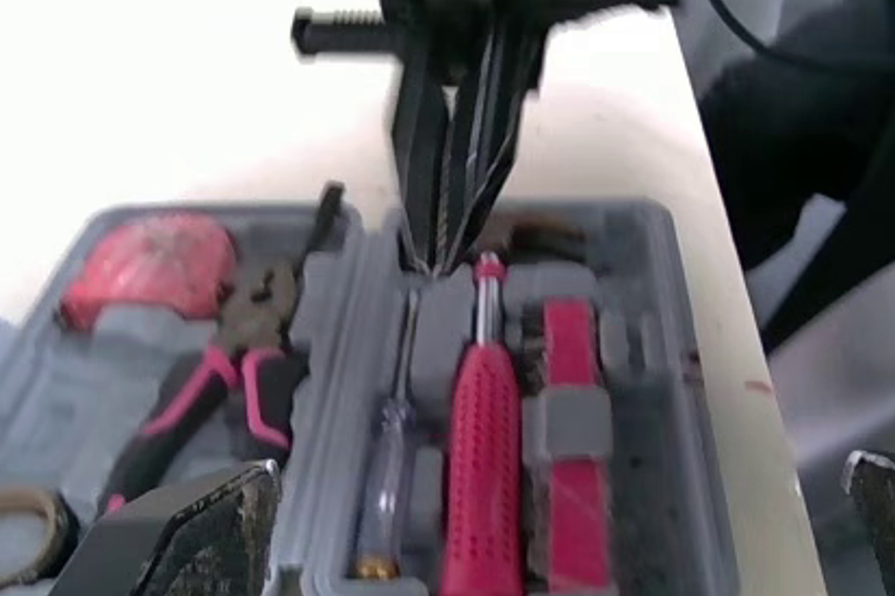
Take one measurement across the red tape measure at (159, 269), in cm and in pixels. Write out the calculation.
Real size ~ 6.3 cm
Endpoints: (73, 278), (235, 262)
Size in the image = sqrt((235 - 73)**2 + (278 - 262)**2) = 163 px
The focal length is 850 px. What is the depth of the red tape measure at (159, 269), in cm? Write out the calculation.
Distance = focal length * real size / size in the image = 850 * 6.3 / 163 = 32.9 cm
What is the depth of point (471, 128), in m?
0.225
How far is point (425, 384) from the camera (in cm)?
28.4
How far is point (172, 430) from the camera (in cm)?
27.0
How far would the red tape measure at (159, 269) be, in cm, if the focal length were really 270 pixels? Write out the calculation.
Distance = focal length * real size / size in the image = 270 * 6.3 / 163 = 10.4 cm
